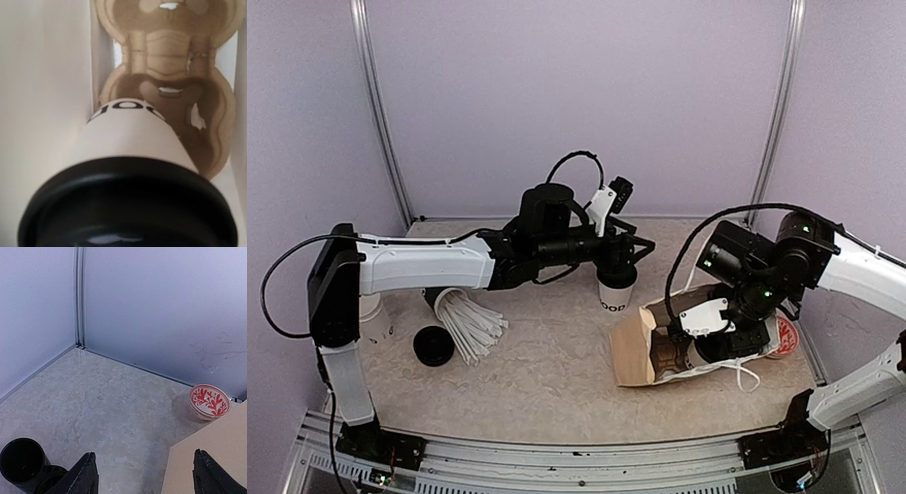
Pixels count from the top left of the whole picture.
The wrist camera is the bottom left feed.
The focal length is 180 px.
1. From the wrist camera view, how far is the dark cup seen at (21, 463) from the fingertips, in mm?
I estimate 314 mm.
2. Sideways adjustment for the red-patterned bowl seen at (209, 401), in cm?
19.1 cm to the right, more or less.
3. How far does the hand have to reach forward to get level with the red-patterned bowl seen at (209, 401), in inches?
Something like 13.4 in.
